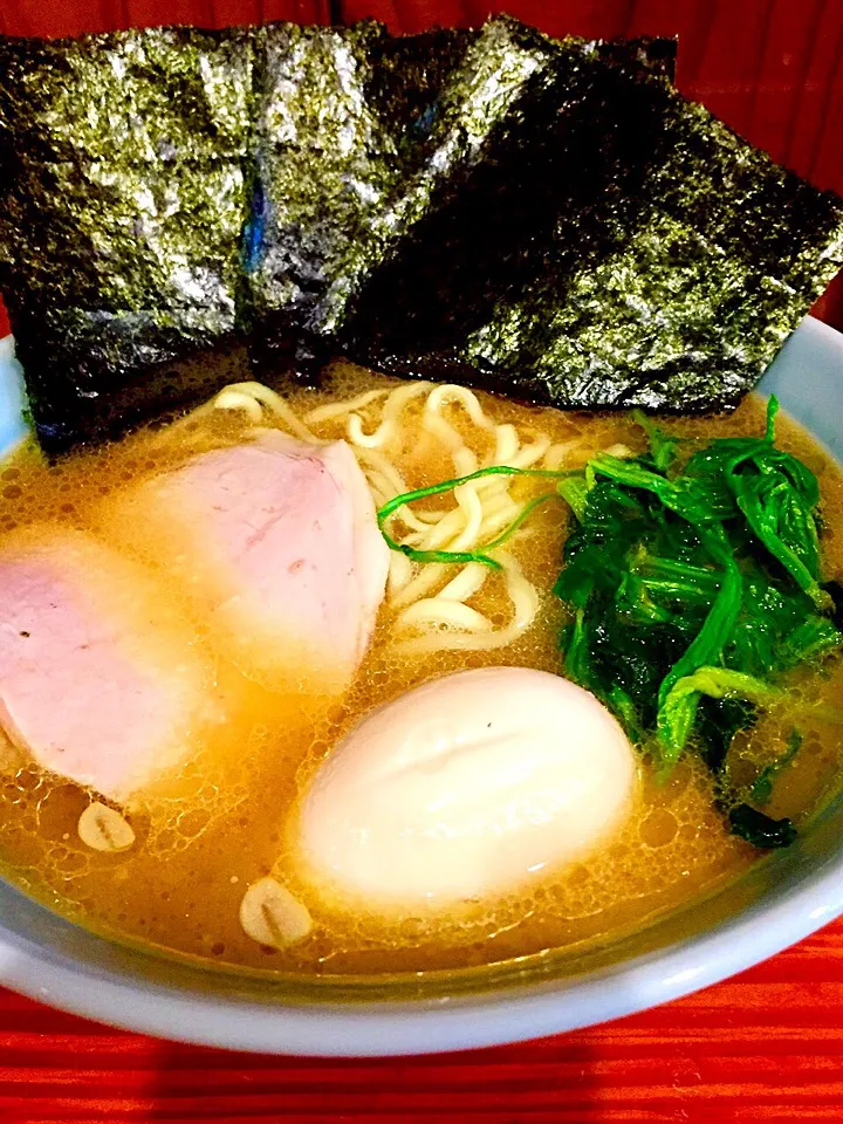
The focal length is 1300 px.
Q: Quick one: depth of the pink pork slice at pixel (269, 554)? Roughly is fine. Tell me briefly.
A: Measured from the camera, the pink pork slice at pixel (269, 554) is 9 inches away.
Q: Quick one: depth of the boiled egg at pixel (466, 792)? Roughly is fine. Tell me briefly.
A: Measured from the camera, the boiled egg at pixel (466, 792) is 8 inches away.
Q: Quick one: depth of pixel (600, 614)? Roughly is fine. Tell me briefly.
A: Measured from the camera, pixel (600, 614) is 9 inches away.
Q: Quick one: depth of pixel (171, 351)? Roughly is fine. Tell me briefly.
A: Measured from the camera, pixel (171, 351) is 11 inches away.
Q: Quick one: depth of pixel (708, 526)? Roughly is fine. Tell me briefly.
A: Measured from the camera, pixel (708, 526) is 9 inches away.
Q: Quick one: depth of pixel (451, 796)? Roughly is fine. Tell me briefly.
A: Measured from the camera, pixel (451, 796) is 8 inches away.
